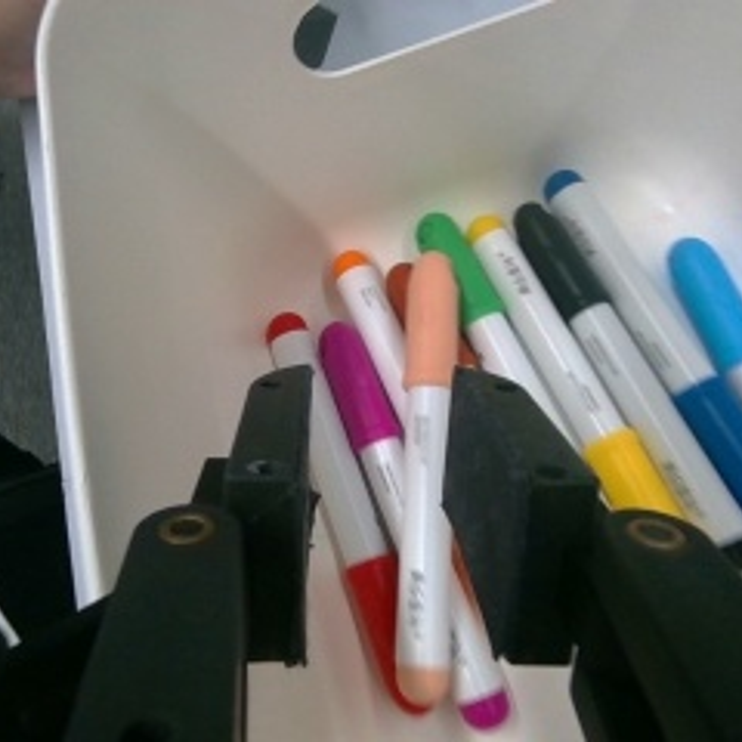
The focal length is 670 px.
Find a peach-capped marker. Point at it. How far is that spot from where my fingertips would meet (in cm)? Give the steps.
Where the fingertips would meet: at (368, 410), depth: about 11.2 cm
Peach-capped marker: at (431, 304), depth: about 22.0 cm
Ahead = object depth - fingertip depth = 22.0 - 11.2 = 10.8 cm
Right of the fingertips: about 2.9 cm
Down from the fingertips: about -2.8 cm
Total distance = sqrt(ahead^2 + right^2 + down^2) = sqrt(10.8^2 + 2.9^2 + (-2.8)^2) = 11.5 cm
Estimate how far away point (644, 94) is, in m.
0.212
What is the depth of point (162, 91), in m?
0.162
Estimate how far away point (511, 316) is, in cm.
22.6
